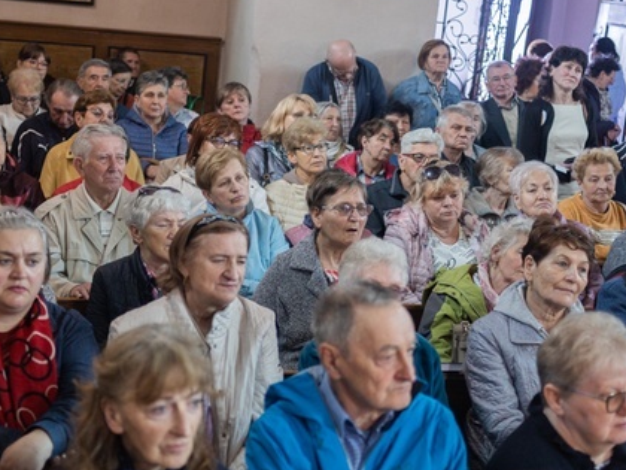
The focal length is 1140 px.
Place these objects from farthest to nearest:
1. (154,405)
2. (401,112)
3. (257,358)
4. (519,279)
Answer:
(401,112) > (519,279) > (257,358) > (154,405)

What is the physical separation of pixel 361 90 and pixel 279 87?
2.49 feet

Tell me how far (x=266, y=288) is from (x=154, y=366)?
208cm

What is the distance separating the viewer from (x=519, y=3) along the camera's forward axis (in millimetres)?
10113

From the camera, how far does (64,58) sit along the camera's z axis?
35.7 ft

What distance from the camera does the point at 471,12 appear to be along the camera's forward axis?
12473mm

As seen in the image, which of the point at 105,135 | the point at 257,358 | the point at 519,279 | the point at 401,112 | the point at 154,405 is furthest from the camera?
the point at 401,112

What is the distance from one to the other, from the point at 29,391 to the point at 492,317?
1.53m

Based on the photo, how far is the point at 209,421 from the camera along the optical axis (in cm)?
293

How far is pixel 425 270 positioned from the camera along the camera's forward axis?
537cm

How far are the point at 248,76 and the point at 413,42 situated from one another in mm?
1417

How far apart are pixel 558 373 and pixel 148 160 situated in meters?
5.07

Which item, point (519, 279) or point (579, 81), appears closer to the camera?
point (519, 279)

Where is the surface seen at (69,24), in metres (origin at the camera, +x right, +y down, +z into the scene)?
(-2.31, -1.99, 10.90)

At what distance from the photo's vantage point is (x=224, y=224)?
11.3ft

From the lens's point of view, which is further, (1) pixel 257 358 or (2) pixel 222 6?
(2) pixel 222 6

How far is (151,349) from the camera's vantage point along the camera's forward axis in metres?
2.35

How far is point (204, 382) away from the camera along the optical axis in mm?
2386

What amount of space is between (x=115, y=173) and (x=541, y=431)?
9.58ft

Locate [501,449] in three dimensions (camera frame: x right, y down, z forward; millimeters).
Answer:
(459, 523, 2772)

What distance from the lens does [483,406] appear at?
3.64m

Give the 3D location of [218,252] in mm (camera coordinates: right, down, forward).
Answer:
(-278, 53, 3348)

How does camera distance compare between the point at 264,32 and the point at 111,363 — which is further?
the point at 264,32
